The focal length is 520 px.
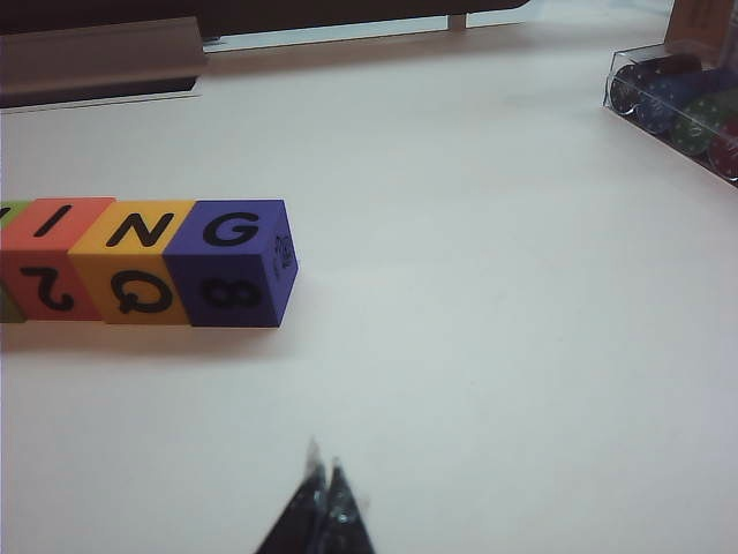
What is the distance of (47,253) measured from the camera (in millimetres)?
291

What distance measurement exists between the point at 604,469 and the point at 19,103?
71.1 cm

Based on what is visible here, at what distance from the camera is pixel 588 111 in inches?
19.34

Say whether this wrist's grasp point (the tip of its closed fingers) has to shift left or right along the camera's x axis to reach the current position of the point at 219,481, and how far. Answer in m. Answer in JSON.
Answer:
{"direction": "left", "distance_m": 0.060}

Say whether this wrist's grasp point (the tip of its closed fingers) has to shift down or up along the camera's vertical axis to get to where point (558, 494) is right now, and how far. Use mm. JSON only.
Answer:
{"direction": "down", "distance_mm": 53}

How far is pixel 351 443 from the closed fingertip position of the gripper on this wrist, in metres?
0.15

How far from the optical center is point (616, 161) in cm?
41.8

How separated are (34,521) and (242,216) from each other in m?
0.17

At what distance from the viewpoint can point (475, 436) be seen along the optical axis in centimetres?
23.9

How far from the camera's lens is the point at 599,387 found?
255mm

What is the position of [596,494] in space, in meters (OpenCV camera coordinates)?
(0.090, 0.089, 0.215)

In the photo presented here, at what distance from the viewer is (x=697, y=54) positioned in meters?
0.45

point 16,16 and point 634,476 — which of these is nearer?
point 634,476

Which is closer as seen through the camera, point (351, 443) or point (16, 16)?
point (351, 443)

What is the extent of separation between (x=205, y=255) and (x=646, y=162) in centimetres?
34.0

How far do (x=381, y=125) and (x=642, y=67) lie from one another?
23.1cm

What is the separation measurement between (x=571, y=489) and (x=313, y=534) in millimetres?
173

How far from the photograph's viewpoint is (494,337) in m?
0.28

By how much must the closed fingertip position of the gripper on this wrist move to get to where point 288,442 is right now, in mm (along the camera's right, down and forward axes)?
(-31, 41, 148)

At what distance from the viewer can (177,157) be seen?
1.568ft

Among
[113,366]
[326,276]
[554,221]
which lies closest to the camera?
[113,366]

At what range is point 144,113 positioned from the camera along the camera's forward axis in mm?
565

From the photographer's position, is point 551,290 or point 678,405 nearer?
point 678,405

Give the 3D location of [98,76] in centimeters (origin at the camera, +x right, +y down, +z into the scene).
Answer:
(-34.9, -25.0, 66.4)

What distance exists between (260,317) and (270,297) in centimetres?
1.7

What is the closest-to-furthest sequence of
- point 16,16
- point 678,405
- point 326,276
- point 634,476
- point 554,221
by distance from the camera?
point 634,476 < point 678,405 < point 326,276 < point 554,221 < point 16,16

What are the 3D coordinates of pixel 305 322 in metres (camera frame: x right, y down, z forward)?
(-0.041, 0.027, 0.304)
